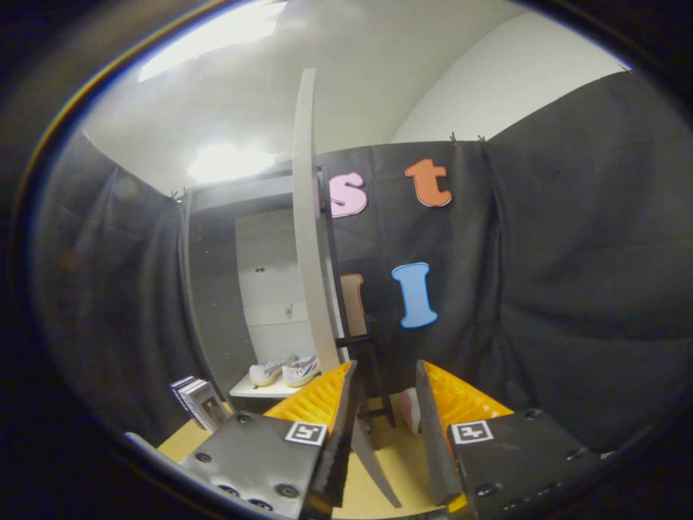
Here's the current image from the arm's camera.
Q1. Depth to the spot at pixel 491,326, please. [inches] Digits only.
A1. 33.3

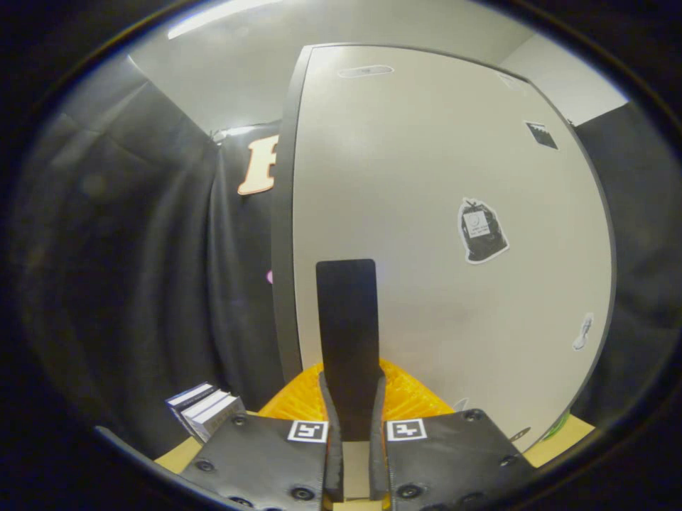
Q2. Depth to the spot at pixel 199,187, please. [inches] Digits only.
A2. 28.0

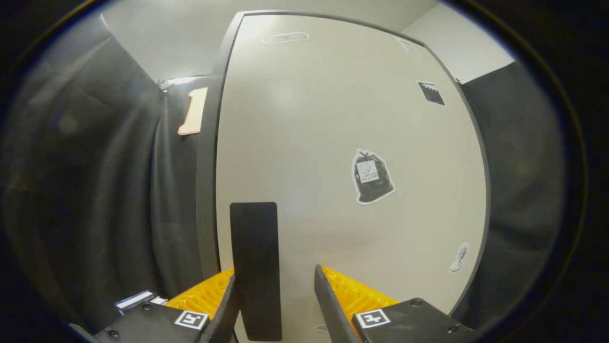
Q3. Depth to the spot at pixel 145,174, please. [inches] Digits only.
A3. 23.6

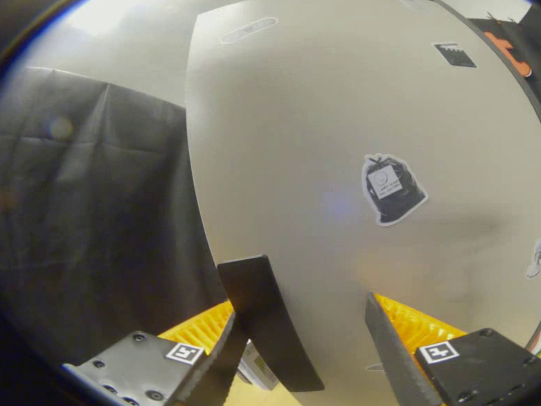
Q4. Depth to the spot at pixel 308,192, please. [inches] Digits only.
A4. 3.6

